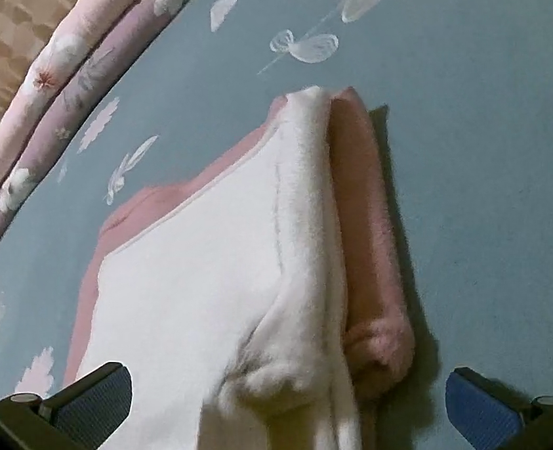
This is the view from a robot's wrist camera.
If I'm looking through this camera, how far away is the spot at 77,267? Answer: The estimated depth of the spot at 77,267 from the camera is 53.9 cm.
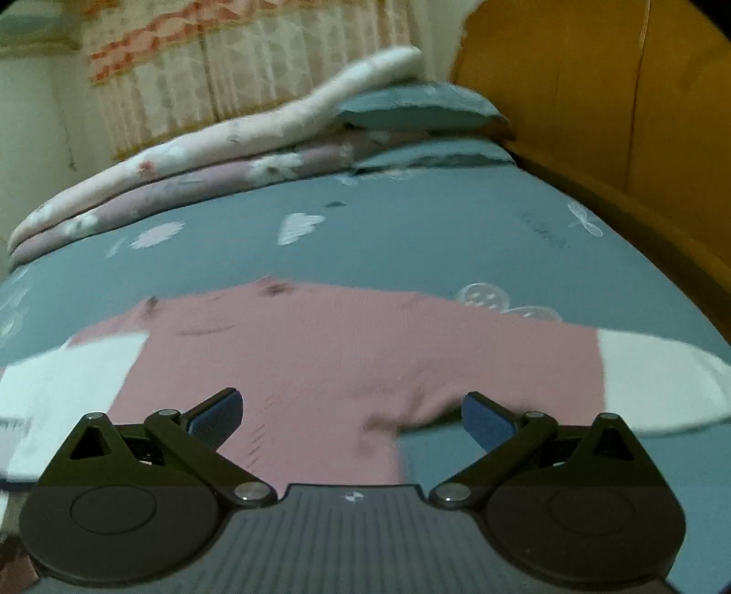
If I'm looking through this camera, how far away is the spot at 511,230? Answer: The estimated depth of the spot at 511,230 from the camera is 44.7 cm.
